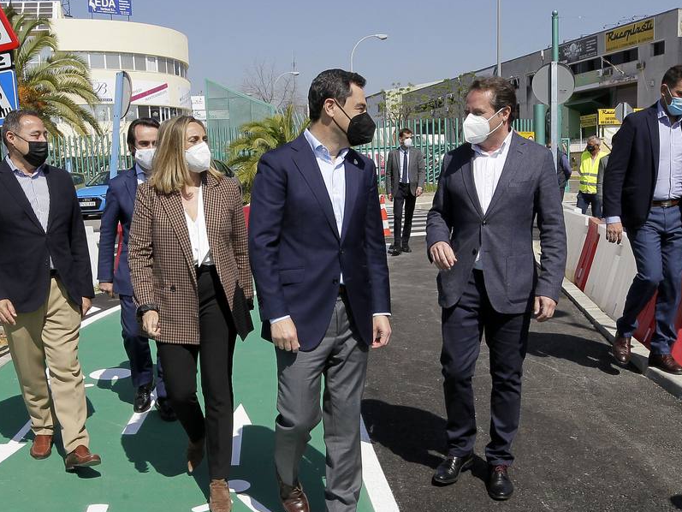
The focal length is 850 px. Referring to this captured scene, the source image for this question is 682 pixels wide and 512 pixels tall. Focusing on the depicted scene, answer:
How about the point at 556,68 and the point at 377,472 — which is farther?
the point at 556,68

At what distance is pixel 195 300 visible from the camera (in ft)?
13.8

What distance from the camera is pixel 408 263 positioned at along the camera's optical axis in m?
13.5

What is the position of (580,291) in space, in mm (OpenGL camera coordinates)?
(2763, -409, -10131)

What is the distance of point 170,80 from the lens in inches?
2535

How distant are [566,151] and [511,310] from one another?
17861 mm

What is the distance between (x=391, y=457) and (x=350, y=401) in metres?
1.31

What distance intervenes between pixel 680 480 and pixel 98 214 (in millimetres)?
25741

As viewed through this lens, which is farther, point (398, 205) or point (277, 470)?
point (398, 205)

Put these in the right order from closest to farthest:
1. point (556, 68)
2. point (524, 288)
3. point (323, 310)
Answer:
point (323, 310) < point (524, 288) < point (556, 68)

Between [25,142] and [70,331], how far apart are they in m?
1.10

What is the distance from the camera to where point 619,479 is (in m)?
4.63

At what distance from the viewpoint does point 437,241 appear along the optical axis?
4498mm

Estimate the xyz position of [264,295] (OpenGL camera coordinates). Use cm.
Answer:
(-33, -17, -367)

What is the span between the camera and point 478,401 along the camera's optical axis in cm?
610

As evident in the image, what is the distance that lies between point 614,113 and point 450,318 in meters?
42.5

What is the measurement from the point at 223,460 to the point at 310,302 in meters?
1.06

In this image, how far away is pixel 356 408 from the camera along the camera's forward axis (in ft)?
12.7

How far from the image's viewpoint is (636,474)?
4688mm

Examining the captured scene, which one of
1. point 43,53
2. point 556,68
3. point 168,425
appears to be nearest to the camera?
point 168,425

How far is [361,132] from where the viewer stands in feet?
12.0

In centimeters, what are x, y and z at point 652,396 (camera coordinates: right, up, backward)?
(213, -97, -606)

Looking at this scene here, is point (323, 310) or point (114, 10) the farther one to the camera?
point (114, 10)
